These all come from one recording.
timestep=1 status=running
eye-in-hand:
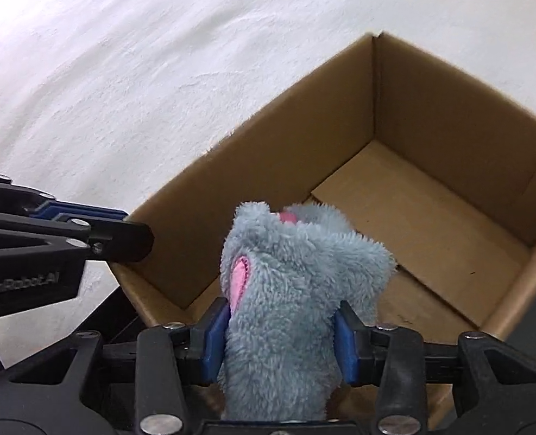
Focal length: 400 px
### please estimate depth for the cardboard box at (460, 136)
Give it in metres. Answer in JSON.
{"value_m": 0.216}

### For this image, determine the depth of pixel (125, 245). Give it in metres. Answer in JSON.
{"value_m": 0.177}

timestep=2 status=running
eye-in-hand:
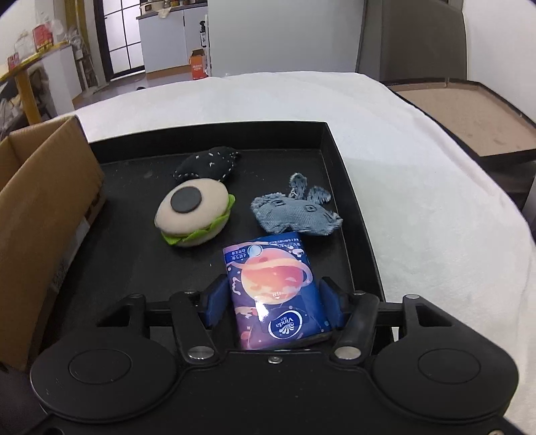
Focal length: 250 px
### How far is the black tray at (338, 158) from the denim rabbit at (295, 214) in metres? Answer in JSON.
{"value_m": 0.066}

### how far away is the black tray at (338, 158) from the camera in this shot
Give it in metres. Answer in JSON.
{"value_m": 0.194}

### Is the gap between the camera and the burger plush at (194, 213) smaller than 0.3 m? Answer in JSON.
{"value": true}

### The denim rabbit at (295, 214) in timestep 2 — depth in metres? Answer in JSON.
{"value_m": 0.166}

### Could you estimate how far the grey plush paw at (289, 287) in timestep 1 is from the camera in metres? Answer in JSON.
{"value_m": 0.121}

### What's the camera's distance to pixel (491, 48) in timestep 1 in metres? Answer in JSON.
{"value_m": 0.348}

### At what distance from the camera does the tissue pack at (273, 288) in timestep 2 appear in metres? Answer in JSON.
{"value_m": 0.119}

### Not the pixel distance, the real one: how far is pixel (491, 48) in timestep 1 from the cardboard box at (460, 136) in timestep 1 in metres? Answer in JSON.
{"value_m": 0.218}

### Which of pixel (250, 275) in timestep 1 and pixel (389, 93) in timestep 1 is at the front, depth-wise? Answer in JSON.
{"value": "pixel (250, 275) in timestep 1"}

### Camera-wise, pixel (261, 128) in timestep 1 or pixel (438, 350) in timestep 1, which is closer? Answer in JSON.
{"value": "pixel (438, 350) in timestep 1"}

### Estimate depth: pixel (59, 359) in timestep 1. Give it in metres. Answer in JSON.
{"value_m": 0.079}

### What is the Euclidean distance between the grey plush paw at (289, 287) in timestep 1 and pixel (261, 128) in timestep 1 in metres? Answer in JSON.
{"value_m": 0.108}

